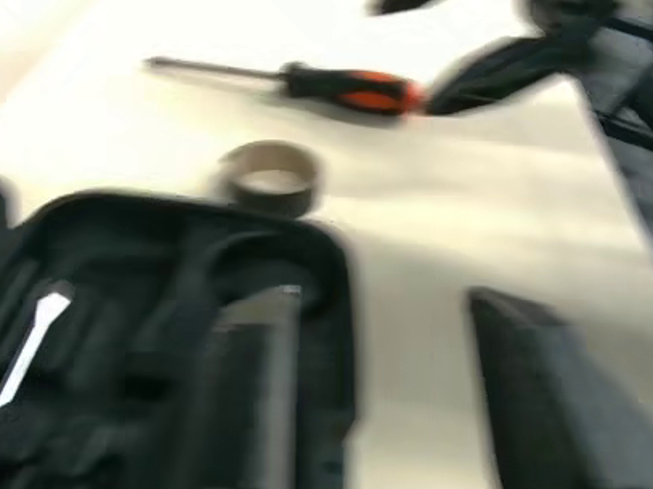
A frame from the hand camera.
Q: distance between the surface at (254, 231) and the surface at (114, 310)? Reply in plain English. roughly 2.7in
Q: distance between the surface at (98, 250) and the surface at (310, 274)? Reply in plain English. roughly 3.5in
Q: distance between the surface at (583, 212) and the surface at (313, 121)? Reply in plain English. roughly 6.7in
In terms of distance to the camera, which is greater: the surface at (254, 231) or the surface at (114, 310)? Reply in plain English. The surface at (254, 231) is further.
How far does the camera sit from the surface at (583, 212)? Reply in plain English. Depth: 14.2in.
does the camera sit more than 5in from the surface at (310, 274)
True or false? True.
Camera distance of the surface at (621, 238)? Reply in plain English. That's 13.6in.
